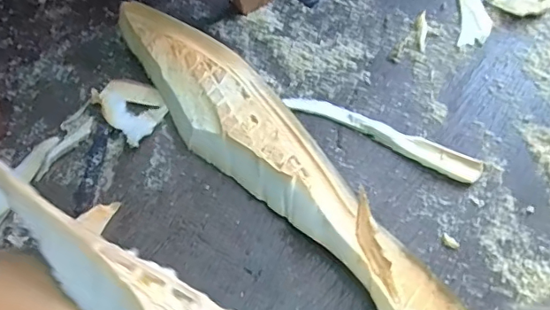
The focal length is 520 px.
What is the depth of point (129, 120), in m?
0.659
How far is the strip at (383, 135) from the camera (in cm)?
67.7
